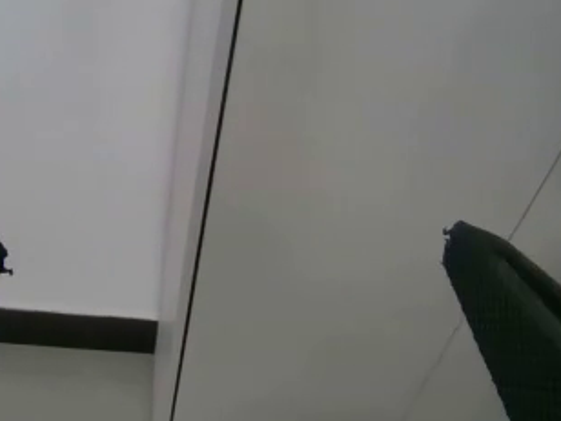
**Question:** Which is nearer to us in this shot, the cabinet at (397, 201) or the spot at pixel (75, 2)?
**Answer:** cabinet at (397, 201)

